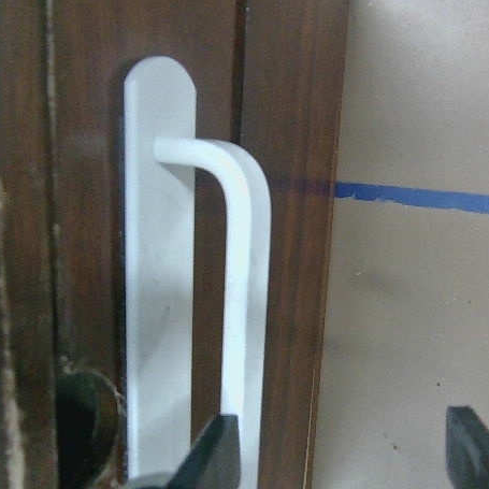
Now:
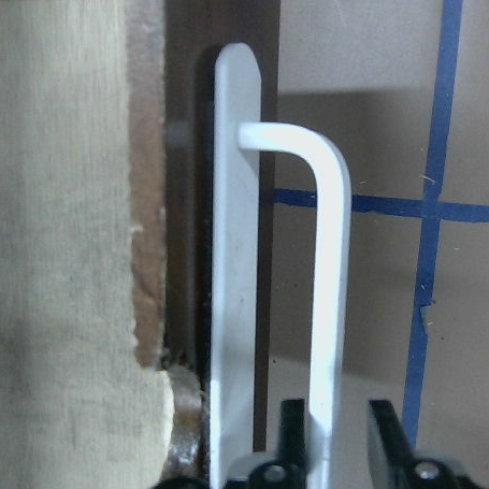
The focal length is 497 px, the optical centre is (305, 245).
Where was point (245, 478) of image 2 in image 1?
on the gripper
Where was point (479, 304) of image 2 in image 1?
out of view
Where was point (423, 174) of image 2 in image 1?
out of view
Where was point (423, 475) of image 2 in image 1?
on the gripper
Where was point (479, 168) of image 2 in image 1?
out of view
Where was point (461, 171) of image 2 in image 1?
out of view
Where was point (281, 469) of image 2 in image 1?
on the gripper
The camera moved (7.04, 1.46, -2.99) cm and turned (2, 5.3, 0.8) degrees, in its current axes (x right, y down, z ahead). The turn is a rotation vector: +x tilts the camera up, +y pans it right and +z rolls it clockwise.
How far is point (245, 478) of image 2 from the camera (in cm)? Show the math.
In image 1: it moves with the camera, so can't triangulate
Estimated depth ≈ 11.6 cm
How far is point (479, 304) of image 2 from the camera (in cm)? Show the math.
In image 1: out of view, so can't triangulate
Estimated depth ≈ 27.2 cm
